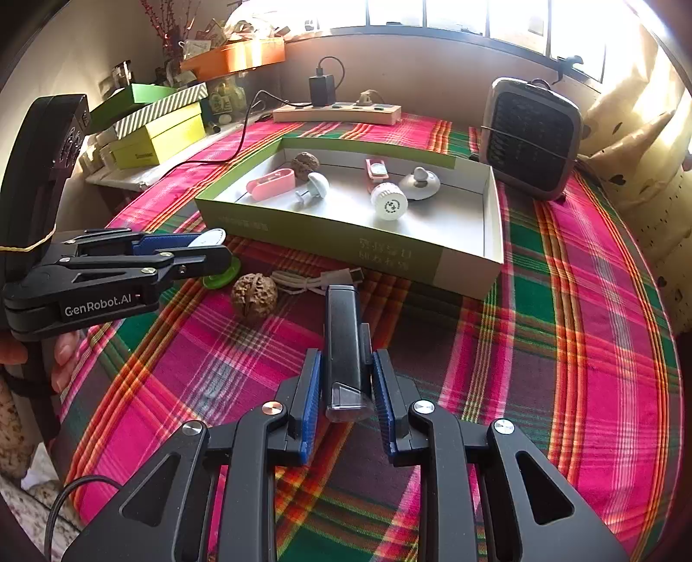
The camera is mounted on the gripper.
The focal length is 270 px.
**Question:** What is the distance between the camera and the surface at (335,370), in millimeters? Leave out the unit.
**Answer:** 107

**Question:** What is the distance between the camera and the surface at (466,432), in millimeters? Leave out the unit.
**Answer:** 66

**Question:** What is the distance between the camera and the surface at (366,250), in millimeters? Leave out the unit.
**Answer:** 166

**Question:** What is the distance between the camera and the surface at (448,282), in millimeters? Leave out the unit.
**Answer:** 157

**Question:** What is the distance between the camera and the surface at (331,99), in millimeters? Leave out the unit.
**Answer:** 429

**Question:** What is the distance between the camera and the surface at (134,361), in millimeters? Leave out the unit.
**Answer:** 140

